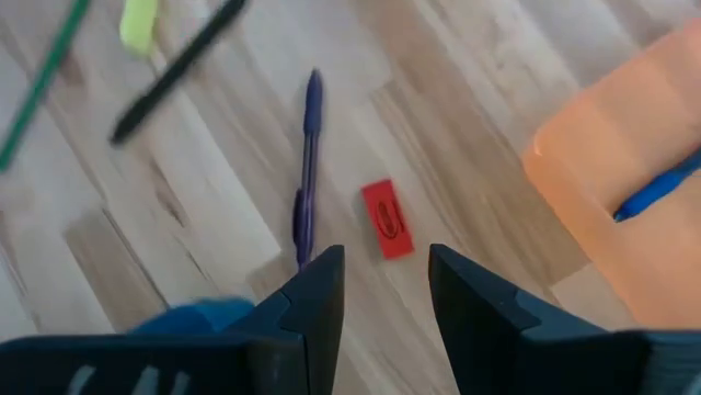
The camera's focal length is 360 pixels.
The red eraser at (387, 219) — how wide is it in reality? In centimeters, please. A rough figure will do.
2 cm
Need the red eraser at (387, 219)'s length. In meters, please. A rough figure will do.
0.05 m
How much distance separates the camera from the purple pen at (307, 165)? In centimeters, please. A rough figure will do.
24 cm
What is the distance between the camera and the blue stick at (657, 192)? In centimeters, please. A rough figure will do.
21 cm
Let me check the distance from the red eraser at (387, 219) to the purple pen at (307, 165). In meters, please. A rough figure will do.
0.06 m
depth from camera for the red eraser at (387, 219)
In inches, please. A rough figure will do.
9 in
